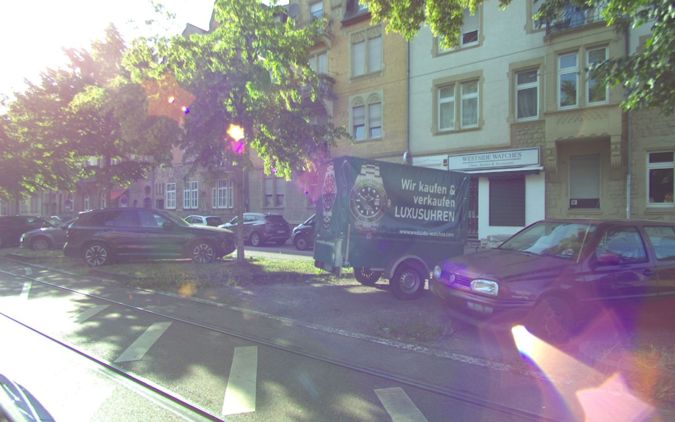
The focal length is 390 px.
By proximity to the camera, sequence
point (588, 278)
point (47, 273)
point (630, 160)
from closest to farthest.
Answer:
point (588, 278)
point (47, 273)
point (630, 160)

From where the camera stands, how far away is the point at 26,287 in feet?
27.2

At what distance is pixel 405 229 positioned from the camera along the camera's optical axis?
666cm

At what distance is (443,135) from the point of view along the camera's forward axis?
705 inches

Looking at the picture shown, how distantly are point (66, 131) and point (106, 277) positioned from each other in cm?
568

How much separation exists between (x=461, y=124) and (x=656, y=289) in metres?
14.2

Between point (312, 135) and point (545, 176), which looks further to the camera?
point (545, 176)

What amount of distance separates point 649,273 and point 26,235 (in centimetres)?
1827

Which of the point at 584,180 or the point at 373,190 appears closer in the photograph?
the point at 373,190

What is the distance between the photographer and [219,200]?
1087 inches

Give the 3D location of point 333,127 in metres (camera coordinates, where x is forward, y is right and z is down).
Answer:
(8.82, -0.10, -1.85)

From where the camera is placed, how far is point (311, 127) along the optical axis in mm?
8499

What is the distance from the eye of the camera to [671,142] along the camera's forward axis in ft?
43.4

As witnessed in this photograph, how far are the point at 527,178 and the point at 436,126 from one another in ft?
15.4

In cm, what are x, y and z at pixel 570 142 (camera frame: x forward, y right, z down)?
(1471, 879, -251)

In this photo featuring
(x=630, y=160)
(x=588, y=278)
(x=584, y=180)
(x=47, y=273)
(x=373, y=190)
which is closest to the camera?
(x=588, y=278)

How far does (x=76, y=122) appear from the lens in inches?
494

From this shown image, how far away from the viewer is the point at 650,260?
14.7ft

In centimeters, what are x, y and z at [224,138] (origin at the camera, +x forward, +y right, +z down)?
(910, -266, -165)

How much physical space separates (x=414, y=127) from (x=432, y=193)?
12650mm

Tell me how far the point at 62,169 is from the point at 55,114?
12198 mm

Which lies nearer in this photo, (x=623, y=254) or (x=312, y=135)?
(x=623, y=254)

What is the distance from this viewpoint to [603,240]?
443 cm
